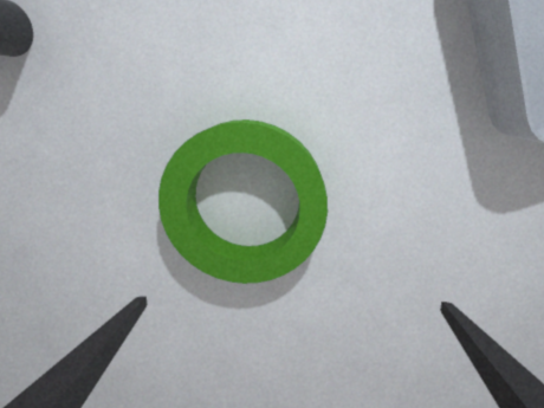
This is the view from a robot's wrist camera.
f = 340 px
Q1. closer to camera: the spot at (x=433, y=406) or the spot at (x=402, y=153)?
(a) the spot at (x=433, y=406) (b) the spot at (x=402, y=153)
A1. b

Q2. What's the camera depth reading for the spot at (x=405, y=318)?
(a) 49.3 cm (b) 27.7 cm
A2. b

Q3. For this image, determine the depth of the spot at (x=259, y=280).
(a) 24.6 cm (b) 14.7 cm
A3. a

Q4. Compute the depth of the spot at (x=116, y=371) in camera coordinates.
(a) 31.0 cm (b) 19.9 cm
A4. a

